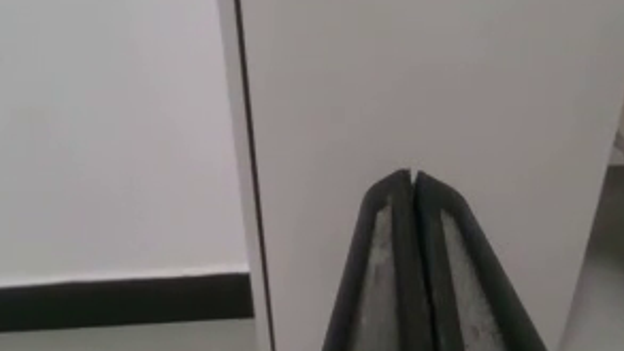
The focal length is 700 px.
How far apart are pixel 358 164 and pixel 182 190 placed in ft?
1.203

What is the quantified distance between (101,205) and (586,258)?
523mm

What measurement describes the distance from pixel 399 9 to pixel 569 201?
0.607ft

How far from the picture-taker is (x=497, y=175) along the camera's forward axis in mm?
451

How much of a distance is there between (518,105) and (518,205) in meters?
0.076

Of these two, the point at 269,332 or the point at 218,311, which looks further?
the point at 218,311

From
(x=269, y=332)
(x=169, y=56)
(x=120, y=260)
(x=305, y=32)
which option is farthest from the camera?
(x=120, y=260)

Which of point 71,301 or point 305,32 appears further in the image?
point 71,301

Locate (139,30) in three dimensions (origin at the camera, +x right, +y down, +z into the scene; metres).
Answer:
(-0.159, -0.133, 0.673)

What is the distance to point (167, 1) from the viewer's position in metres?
0.659

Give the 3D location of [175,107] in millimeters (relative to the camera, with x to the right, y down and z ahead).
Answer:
(-134, -66, 714)

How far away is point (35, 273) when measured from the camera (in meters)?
0.811

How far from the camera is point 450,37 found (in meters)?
0.400

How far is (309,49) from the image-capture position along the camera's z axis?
0.398m

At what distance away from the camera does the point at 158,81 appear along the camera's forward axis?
700 mm

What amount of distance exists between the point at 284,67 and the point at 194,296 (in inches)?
19.15

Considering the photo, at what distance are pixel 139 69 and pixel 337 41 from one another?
34.7cm

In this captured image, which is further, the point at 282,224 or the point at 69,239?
the point at 69,239

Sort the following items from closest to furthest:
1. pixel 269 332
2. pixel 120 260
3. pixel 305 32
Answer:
1. pixel 305 32
2. pixel 269 332
3. pixel 120 260

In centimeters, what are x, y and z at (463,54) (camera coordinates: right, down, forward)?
(8.8, -7.0, 40.6)

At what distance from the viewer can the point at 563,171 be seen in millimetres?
455

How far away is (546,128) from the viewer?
437 millimetres

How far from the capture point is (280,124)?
1.380ft
